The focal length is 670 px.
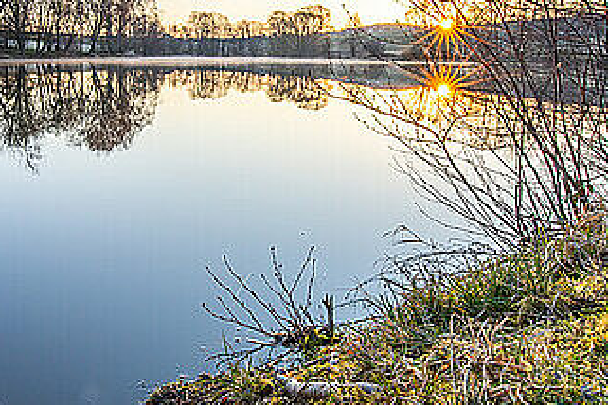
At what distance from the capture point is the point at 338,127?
54.3 ft

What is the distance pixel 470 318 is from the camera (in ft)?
10.1

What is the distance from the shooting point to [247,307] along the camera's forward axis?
4.85 m

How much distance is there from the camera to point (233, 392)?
3341mm

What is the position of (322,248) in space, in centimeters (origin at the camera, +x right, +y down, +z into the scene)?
(16, 44, 659)

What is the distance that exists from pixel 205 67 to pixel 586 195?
55.5 m

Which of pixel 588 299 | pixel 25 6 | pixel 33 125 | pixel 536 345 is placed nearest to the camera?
pixel 536 345

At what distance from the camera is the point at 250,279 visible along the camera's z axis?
5.73m

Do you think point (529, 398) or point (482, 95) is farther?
point (482, 95)

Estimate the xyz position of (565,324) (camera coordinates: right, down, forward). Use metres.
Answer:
(0.92, 0.43, 2.60)

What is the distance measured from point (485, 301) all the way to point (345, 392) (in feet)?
2.72

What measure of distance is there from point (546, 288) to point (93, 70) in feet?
146

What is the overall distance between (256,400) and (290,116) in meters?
16.0

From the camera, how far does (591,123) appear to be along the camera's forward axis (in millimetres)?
4656

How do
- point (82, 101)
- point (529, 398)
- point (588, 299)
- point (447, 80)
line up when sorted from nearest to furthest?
point (529, 398) → point (588, 299) → point (447, 80) → point (82, 101)

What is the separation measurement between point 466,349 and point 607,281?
2.81ft

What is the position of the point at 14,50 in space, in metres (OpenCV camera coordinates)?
(-26.56, -14.03, 58.01)

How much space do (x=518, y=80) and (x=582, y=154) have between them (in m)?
0.63

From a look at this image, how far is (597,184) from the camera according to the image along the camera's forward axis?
501 centimetres

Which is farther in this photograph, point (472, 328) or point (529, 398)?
point (472, 328)

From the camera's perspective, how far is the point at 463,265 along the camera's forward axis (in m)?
4.56

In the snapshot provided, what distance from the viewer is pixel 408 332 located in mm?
3044

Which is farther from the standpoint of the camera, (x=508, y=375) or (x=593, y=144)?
(x=593, y=144)
